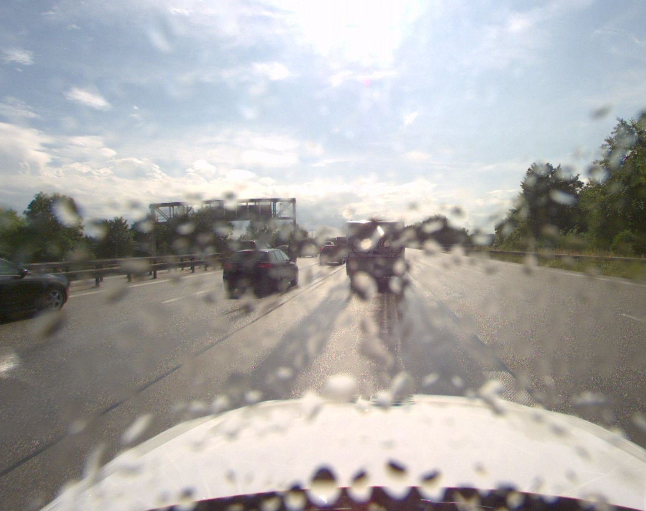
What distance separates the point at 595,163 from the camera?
78.4 ft

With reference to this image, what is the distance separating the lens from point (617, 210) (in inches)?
893

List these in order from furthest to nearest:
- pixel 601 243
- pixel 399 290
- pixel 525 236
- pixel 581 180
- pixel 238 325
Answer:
pixel 525 236, pixel 581 180, pixel 601 243, pixel 399 290, pixel 238 325

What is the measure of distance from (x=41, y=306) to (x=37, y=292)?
1.06 ft

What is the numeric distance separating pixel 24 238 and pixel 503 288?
50836mm

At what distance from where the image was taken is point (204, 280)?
1876cm

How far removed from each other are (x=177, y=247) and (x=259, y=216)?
2438 cm

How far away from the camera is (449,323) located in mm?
7417

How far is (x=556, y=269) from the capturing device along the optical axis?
2029 centimetres

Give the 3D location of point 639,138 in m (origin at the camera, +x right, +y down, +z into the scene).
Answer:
(19.37, -7.01, 22.26)

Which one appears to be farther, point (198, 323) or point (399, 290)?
point (399, 290)

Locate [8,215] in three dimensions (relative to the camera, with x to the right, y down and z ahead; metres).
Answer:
(-38.14, -4.94, 55.47)

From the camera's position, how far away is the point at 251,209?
59037mm

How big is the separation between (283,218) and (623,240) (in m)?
43.3

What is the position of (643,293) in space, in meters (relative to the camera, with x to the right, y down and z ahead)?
(8.85, 1.06, 10.20)

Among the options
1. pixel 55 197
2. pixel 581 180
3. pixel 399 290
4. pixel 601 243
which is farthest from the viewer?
pixel 55 197

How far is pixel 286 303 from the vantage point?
10.8 m

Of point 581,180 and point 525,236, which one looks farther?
point 525,236

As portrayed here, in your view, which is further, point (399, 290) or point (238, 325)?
point (399, 290)

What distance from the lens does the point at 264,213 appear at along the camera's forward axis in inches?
2314

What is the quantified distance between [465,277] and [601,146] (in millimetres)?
15772

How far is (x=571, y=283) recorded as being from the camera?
44.2 feet

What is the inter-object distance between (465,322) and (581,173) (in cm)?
3372
